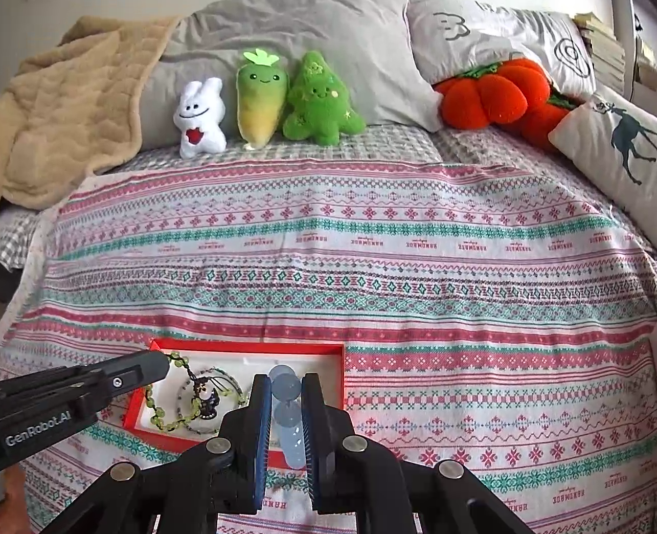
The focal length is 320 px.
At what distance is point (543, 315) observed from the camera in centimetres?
31.3

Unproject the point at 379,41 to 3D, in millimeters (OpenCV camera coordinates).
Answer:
(142, -556, 622)

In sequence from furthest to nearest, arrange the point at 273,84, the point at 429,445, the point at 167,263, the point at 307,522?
1. the point at 273,84
2. the point at 167,263
3. the point at 429,445
4. the point at 307,522

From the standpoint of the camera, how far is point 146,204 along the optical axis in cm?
48.7

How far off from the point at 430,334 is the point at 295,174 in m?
0.313

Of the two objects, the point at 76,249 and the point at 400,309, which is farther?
the point at 76,249

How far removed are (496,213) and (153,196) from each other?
0.564 m

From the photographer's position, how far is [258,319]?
1.093 feet

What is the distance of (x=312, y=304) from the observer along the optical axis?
335 millimetres

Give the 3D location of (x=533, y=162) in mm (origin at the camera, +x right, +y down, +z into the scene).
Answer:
(461, -244, 566)

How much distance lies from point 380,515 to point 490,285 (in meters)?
0.365

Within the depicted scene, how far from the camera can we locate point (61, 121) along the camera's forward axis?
0.617 metres

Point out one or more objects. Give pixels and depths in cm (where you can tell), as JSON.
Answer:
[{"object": "beige blanket", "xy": [57, 117], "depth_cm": 61.1}, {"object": "orange pumpkin cushion", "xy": [492, 94], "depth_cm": 58.0}, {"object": "black hair clip", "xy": [208, 405], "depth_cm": 22.9}, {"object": "green bracelet", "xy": [183, 419]}, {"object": "pale blue bead bracelet", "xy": [286, 401]}, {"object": "box", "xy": [245, 348], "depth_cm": 26.2}]

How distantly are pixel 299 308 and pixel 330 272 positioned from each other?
6.4cm

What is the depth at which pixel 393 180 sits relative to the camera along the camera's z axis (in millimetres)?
462

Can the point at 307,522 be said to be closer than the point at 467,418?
Yes

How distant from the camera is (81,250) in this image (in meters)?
0.467

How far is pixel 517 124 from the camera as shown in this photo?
63.2 centimetres
